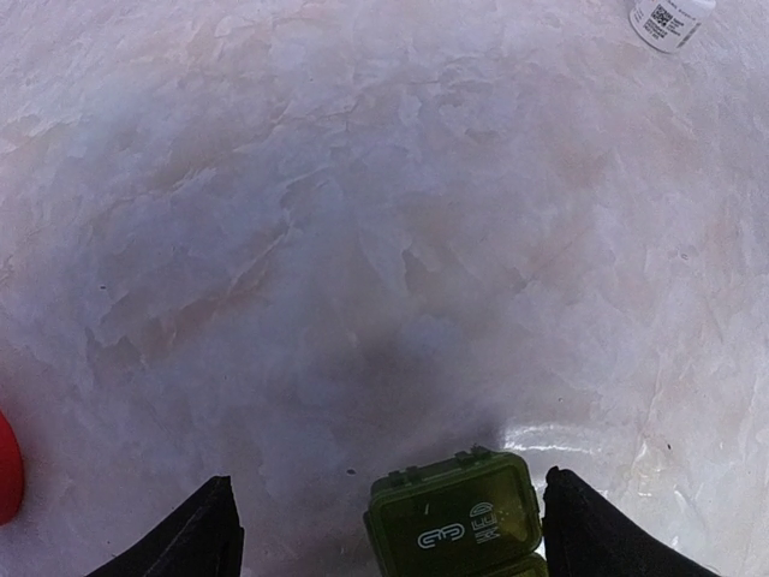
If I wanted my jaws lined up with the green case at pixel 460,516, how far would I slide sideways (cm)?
right 1.6 cm
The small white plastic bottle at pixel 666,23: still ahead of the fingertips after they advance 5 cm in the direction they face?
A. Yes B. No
A.
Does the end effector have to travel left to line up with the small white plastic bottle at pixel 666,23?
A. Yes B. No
B.
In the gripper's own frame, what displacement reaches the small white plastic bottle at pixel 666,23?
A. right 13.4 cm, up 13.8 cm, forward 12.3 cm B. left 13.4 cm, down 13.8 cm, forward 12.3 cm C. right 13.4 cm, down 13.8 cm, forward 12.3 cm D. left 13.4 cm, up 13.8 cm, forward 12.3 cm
A.
